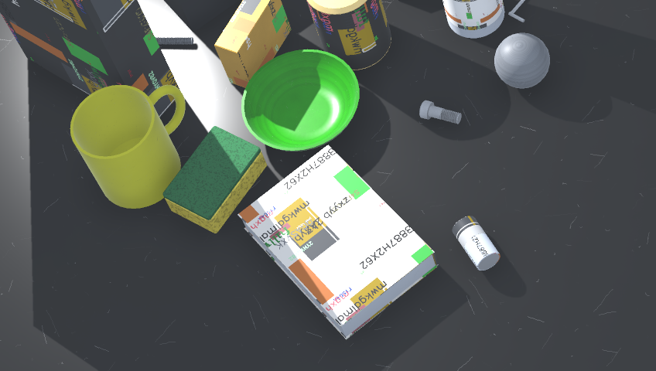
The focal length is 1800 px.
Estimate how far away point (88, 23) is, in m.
1.768
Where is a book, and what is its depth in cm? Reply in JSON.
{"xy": [338, 241], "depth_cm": 177.5}
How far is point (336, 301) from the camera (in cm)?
174.1
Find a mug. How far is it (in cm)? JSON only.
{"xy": [120, 131], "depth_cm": 190.1}
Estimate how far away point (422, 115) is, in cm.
185.3
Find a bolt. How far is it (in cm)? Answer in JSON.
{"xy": [438, 113], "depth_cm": 184.7}
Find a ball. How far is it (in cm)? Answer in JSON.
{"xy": [521, 60], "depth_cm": 181.5}
